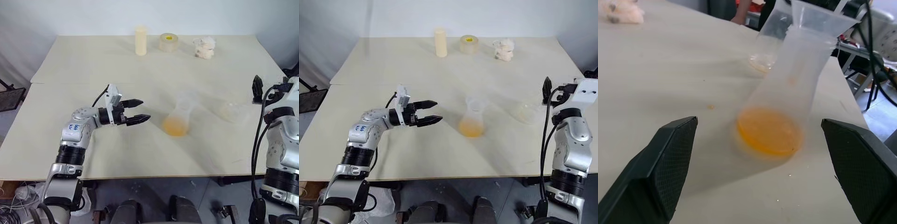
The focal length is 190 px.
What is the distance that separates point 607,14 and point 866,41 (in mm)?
565

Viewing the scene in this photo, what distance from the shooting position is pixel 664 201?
63mm

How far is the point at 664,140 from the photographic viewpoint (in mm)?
68

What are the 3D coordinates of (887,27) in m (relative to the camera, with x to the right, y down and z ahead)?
(0.212, -0.129, 0.275)

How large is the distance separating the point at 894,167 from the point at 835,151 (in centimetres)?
2.9

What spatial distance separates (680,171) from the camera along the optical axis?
7.6 centimetres

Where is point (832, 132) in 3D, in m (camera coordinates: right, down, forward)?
(0.042, 0.010, 0.091)

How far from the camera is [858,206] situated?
0.070 meters

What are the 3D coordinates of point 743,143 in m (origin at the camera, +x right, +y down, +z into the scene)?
(-0.004, 0.035, 0.213)

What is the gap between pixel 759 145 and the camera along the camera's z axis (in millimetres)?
211

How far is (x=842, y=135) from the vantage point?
8.2 centimetres

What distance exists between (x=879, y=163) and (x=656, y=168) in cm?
7.3

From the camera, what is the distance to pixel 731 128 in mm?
228

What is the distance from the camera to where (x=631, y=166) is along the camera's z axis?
0.059 metres

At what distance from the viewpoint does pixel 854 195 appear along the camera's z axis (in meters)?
0.072
